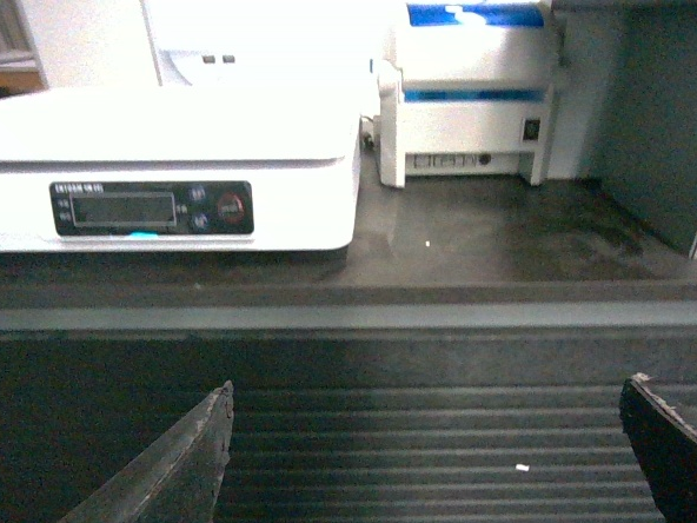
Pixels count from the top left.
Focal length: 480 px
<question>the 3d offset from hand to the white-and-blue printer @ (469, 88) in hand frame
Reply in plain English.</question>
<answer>The move is 71mm to the right, 12mm up and 410mm forward.</answer>
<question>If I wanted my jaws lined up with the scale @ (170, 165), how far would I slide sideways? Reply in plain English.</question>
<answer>Close to 144mm to the left.</answer>
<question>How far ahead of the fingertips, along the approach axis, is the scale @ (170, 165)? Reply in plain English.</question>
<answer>224mm.</answer>
